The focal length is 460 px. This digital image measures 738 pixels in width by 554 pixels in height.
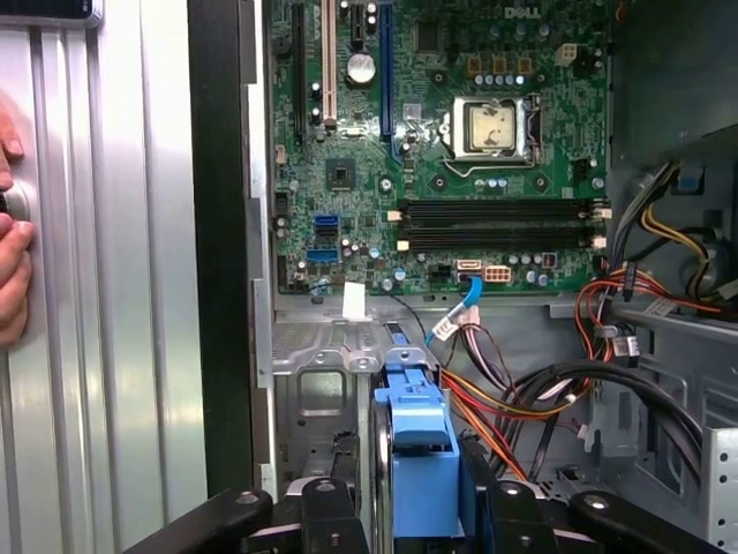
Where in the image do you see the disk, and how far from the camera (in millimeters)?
(415, 456), 138 millimeters

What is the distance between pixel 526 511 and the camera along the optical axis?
3.88 inches

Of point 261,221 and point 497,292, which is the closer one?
point 261,221

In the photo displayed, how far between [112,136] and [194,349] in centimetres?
17.4

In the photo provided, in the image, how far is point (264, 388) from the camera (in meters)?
0.189

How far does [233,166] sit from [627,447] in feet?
1.017

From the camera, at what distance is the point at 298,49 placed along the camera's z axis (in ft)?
1.062

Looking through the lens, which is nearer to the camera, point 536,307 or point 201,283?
point 201,283

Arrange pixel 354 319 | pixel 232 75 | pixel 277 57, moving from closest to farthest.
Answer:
1. pixel 232 75
2. pixel 354 319
3. pixel 277 57

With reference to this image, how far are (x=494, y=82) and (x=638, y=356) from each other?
21.8 centimetres

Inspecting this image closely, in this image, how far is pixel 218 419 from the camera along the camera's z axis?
18.2cm

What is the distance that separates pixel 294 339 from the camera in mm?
261

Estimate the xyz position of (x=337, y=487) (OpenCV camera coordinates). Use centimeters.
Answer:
(-0.8, 5.0, 11.0)

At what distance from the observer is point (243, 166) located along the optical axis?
178 millimetres

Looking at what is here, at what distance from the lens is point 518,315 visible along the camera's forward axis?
0.357 meters

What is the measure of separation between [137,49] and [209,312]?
0.269 metres

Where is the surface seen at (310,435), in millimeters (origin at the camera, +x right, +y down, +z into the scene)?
(-46, 121, 359)

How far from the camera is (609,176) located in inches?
13.84
